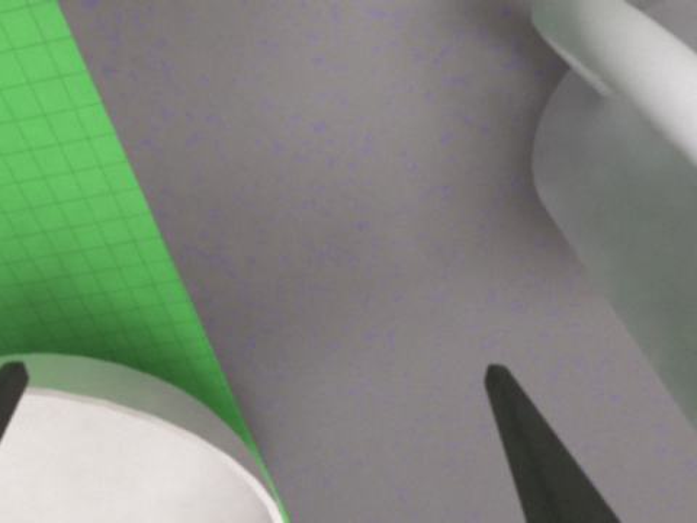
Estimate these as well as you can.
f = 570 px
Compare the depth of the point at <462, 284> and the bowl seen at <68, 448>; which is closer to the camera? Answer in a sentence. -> That's the point at <462, 284>.
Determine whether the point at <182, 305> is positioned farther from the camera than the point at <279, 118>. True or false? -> True.
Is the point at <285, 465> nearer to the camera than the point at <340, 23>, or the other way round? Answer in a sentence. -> That would be the point at <340, 23>.
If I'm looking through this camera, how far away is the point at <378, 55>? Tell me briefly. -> 147 millimetres, roughly.
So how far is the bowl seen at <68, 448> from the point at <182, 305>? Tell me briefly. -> Close to 90 millimetres.
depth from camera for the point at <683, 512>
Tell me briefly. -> About 278 millimetres.
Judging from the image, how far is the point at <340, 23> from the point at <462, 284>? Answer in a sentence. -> It comes to 92 millimetres.
